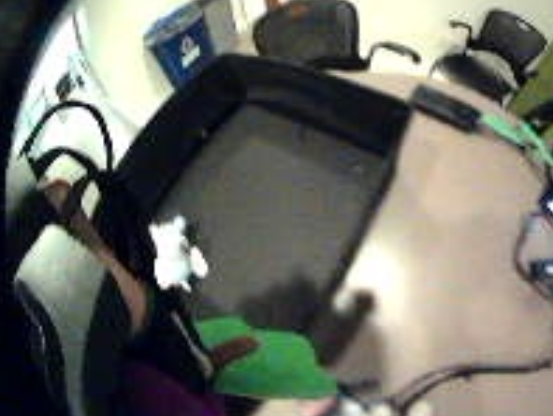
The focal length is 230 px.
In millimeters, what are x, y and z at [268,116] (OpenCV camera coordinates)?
(-25, -177, 442)

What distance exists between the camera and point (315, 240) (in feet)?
1.051

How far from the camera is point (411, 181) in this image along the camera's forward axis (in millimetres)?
328

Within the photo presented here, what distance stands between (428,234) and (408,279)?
0.077 meters

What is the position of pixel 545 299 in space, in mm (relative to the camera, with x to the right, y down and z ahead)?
(411, 174, 166)

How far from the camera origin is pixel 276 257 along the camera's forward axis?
1.069ft

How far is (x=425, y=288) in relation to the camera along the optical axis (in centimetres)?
25.9

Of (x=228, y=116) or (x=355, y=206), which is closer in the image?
(x=355, y=206)

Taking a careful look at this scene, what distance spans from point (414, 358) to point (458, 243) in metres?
0.188

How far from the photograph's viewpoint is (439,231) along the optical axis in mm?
282

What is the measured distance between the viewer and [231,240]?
0.354 m

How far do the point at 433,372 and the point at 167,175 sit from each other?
523 mm

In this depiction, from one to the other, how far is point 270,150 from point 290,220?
13.7cm

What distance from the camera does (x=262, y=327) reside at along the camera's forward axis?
29.0 cm

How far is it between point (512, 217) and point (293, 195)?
0.386m

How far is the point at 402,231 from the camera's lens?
11.82 inches

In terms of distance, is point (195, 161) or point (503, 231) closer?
point (503, 231)

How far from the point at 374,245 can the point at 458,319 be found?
0.169 m

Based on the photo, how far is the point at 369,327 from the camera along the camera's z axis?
0.866 feet

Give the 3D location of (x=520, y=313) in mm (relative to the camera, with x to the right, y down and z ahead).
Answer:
(350, 185, 185)

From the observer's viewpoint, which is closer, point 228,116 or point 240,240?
point 240,240
